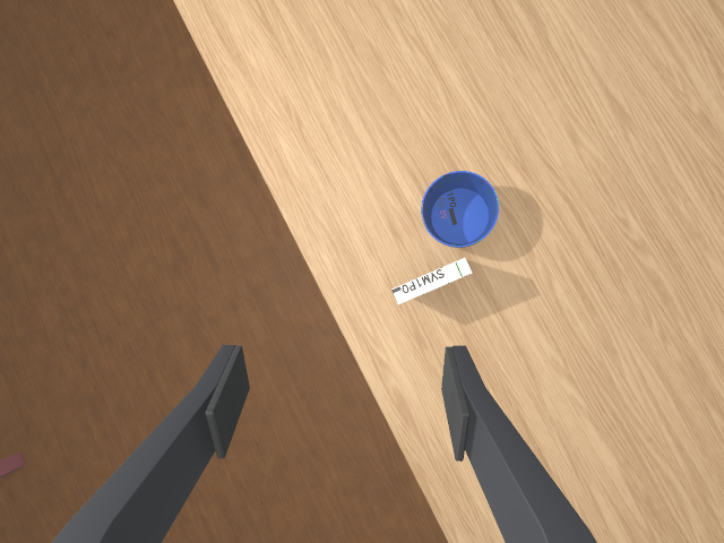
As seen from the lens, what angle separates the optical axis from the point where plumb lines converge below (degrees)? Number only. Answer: 13
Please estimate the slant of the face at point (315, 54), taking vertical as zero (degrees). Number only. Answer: 90
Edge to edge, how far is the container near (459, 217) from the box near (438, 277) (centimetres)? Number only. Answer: 1.2
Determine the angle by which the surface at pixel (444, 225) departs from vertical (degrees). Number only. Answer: 90
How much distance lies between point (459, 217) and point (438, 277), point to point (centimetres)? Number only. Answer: 12.7
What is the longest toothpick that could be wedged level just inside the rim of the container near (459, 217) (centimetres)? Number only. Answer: 7.9
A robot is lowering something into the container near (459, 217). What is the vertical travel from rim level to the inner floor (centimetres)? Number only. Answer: 6.8
